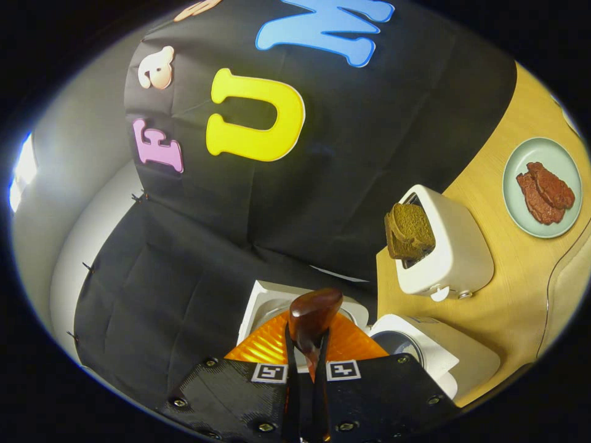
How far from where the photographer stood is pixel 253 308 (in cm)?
24.5

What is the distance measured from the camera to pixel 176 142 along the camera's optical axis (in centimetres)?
55.9

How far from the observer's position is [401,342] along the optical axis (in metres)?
0.260

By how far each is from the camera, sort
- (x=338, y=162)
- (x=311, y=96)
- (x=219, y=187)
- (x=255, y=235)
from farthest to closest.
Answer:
(x=255, y=235), (x=219, y=187), (x=338, y=162), (x=311, y=96)

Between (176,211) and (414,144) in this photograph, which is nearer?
(414,144)

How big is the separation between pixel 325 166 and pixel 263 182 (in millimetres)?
201

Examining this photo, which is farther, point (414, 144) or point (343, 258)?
point (343, 258)

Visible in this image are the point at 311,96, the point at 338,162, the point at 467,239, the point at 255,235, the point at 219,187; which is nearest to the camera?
the point at 467,239

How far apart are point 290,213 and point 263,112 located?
1.206 feet

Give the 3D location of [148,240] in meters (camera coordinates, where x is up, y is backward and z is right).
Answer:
(-0.107, -0.826, -0.779)

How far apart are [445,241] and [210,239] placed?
0.783 m

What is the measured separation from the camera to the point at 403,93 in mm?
298

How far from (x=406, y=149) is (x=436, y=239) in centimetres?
29.6

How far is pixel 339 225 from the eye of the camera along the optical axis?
2.059 ft

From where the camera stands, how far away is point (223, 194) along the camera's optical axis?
0.656 meters

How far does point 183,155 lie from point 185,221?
1.035 ft

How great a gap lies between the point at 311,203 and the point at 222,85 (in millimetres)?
487

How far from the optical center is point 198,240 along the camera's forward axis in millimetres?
771

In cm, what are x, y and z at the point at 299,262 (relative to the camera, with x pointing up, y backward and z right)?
(-18.3, -76.2, 1.5)

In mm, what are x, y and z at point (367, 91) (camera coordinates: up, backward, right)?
(328, -325, 154)

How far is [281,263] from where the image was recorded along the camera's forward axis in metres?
0.753

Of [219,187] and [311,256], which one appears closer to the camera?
[219,187]

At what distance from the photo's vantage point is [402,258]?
11.05 inches
